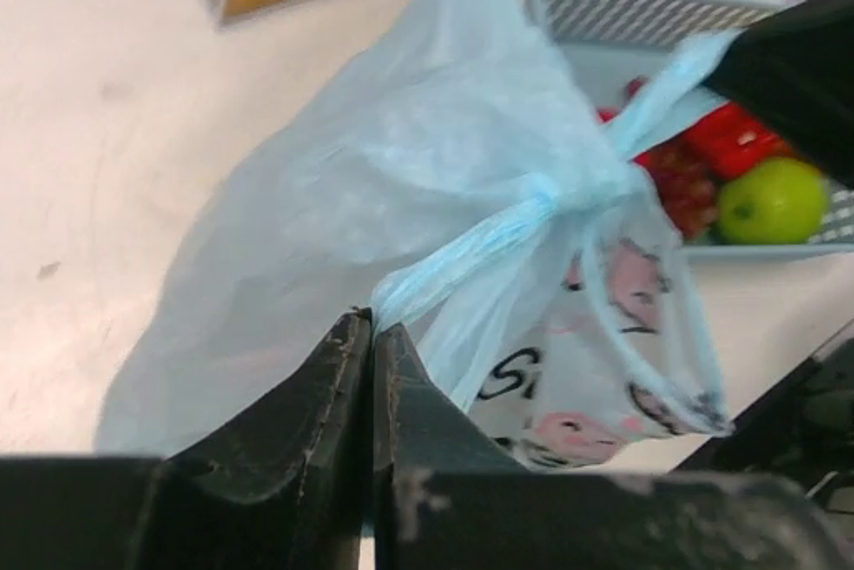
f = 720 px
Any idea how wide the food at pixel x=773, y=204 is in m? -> Approximately 0.082 m
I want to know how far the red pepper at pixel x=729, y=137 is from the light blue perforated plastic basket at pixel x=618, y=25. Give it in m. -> Approximately 0.131 m
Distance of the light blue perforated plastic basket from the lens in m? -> Approximately 0.586 m
